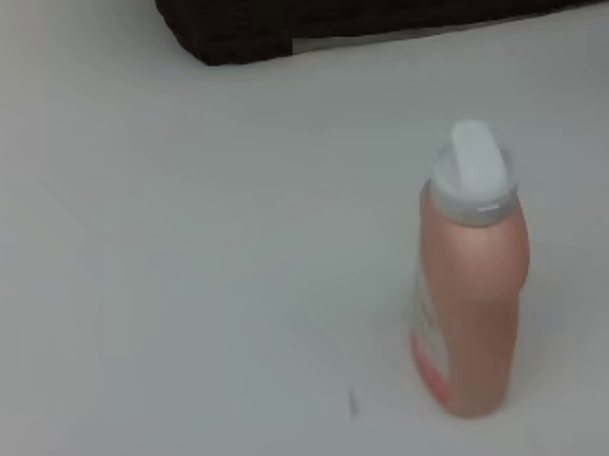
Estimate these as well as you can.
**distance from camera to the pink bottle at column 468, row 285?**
35.4 cm.

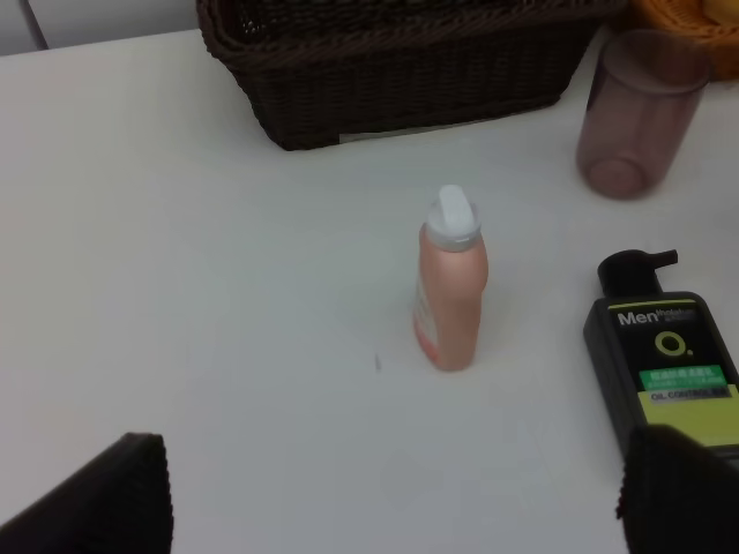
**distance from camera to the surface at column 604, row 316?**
39.6 cm.

